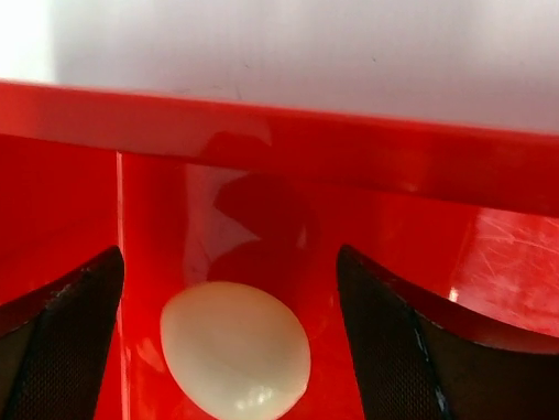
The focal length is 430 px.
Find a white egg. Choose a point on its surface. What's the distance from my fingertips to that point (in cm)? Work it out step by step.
Where the fingertips would meet: at (225, 248), depth ~ 14.9 cm
White egg: at (236, 353), depth ~ 14.7 cm
Ahead = object depth - fingertip depth = 14.7 - 14.9 = -0.2 cm
Right of the fingertips ~ 0.4 cm
Down from the fingertips ~ 3.6 cm
Distance = sqrt(ahead**2 + right**2 + down**2) = sqrt((-0.2)**2 + 0.4**2 + 3.6**2) = 3.6 cm
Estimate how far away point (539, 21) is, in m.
0.13
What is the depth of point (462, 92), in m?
0.14
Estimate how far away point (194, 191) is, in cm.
17.8
